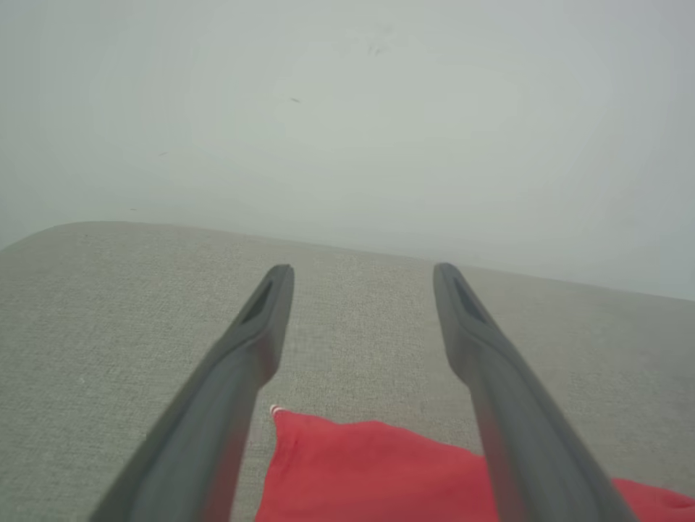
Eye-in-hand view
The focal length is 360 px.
What distance is the wall @ <378, 108> from the camera at? In millimetres, please. Digits only.

555

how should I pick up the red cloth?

Pinch a raised fold or edge of it between the fingertips and lift slowly so it doesn't slip.

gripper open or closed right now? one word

Open

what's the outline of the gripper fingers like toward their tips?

They're long and taper to narrow, rounded tips.

In this picture, how far from the camera is point <441, 43>? In millimetres, please. Digits only.

506

Depth reading at point <357, 51>? In millimetres, please. Digits only.

517

